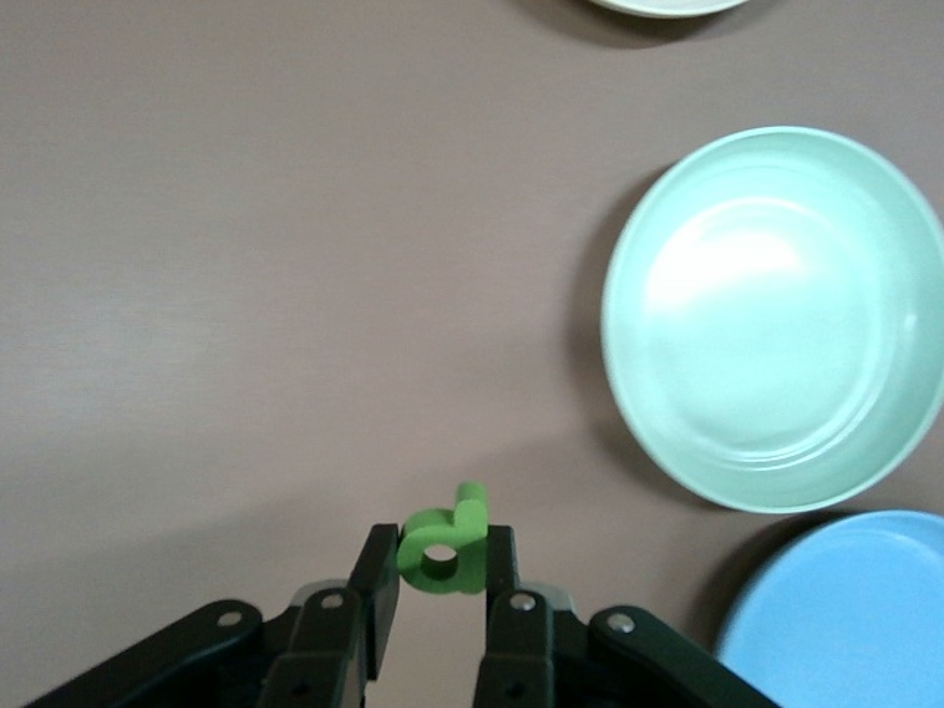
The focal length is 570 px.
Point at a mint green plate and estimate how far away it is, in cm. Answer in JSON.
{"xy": [775, 288], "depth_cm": 31.2}
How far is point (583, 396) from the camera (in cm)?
30.6
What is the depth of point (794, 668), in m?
0.318
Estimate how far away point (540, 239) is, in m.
0.299
